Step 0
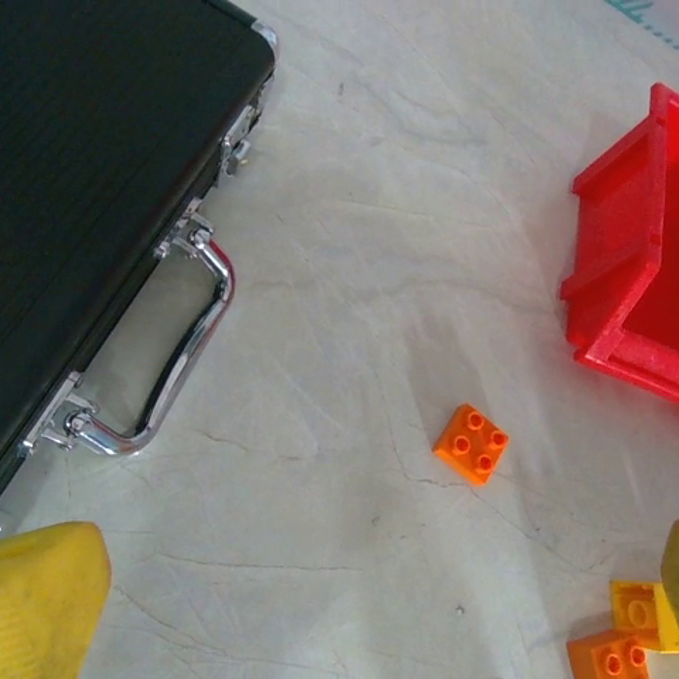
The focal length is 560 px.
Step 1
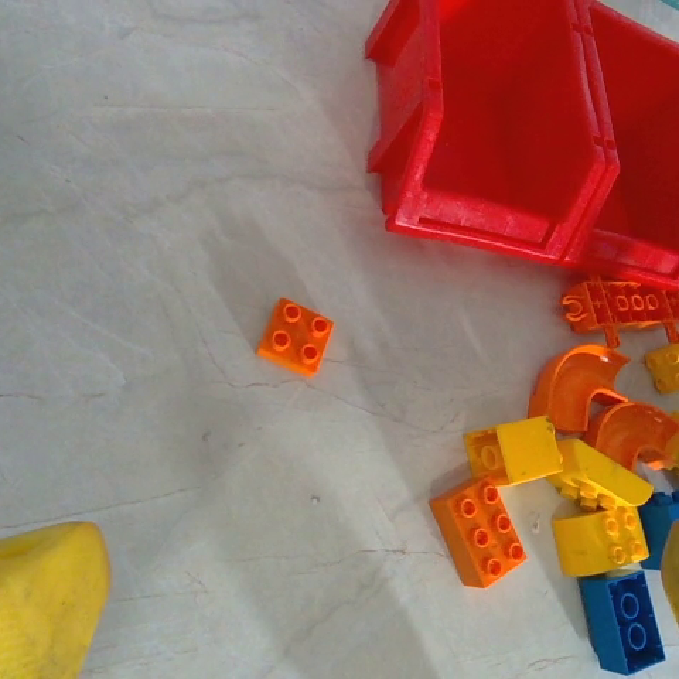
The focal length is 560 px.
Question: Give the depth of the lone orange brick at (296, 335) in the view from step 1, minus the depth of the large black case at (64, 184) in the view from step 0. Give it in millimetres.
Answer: 77mm

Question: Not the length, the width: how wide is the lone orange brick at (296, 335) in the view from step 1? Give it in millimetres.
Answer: 32mm

